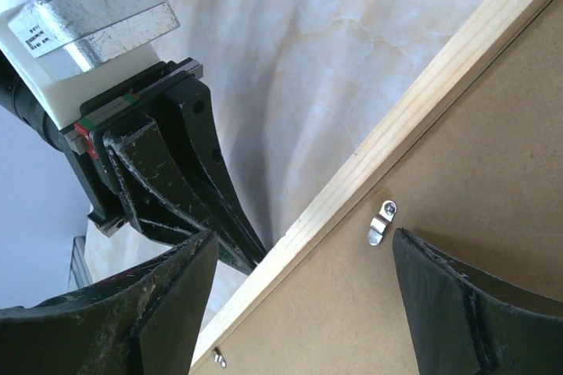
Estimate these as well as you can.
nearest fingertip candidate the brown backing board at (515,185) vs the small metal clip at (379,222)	The small metal clip.
